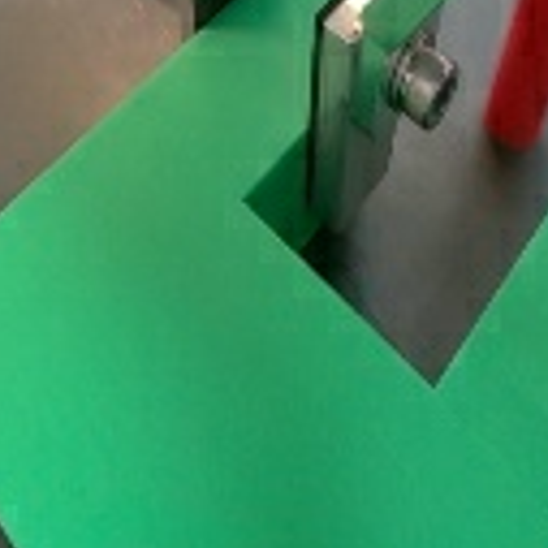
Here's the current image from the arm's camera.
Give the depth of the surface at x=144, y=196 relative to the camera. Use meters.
0.13 m
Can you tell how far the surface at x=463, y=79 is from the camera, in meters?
0.18 m
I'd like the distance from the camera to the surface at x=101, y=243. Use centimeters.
12 cm
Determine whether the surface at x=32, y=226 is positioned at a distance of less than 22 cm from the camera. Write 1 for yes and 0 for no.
1
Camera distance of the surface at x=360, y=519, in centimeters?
10 cm
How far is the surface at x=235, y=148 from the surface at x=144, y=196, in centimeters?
2 cm
